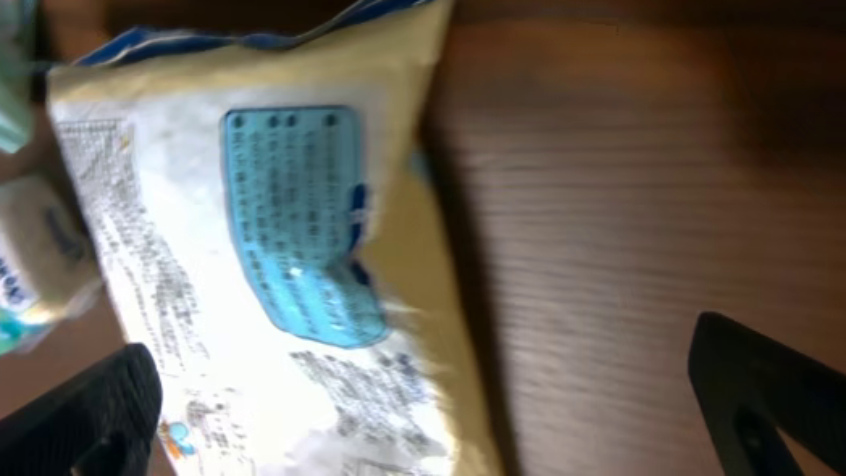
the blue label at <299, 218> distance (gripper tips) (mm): 43
